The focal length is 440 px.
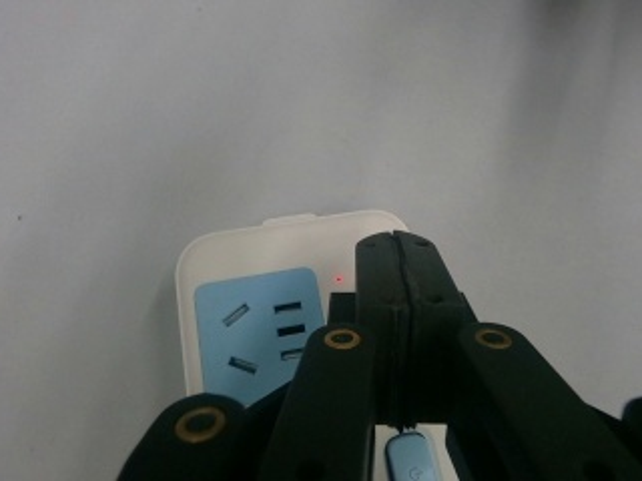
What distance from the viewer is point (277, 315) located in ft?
0.395

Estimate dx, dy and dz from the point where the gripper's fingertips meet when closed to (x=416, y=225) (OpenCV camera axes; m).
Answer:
(0.017, -0.012, 0.048)

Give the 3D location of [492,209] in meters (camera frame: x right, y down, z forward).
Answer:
(0.066, -0.012, 0.163)

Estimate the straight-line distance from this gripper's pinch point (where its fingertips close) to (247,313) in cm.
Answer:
4.1

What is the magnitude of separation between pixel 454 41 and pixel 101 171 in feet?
0.497

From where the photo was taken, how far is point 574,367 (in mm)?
148

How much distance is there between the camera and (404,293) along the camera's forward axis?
76 millimetres

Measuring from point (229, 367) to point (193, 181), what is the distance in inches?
2.92

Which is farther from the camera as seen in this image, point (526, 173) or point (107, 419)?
point (526, 173)

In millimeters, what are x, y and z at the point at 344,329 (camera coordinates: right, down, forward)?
(4, 14, 69)

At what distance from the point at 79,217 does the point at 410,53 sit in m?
0.143

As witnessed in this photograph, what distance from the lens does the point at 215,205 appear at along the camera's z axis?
158mm

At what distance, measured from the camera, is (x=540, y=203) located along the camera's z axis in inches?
6.47

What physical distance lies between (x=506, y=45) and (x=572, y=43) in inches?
1.27

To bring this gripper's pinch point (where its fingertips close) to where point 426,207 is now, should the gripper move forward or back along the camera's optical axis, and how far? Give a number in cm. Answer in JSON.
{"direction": "forward", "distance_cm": 5.0}

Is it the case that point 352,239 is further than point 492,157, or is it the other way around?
point 492,157

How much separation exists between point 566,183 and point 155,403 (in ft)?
0.558

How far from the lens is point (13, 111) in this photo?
16.5 centimetres

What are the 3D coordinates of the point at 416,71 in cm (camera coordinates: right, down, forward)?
(4.0, -7.1, 17.8)

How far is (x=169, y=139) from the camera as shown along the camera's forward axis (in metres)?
0.165

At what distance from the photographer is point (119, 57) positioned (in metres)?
0.174

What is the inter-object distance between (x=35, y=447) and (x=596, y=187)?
216mm

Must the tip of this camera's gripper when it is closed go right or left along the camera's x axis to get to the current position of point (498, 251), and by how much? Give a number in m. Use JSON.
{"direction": "right", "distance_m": 0.048}

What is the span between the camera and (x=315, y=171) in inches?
6.45

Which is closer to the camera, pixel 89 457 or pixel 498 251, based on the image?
pixel 89 457
